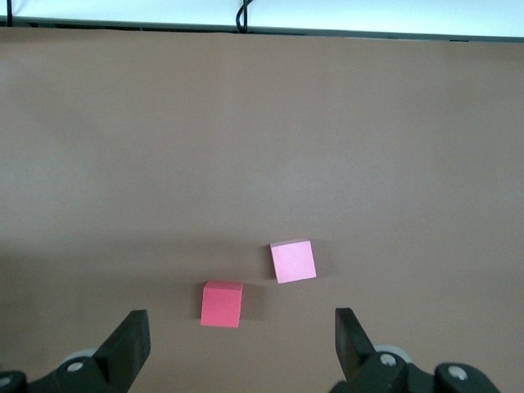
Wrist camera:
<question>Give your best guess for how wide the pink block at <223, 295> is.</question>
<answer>6.1 centimeters</answer>
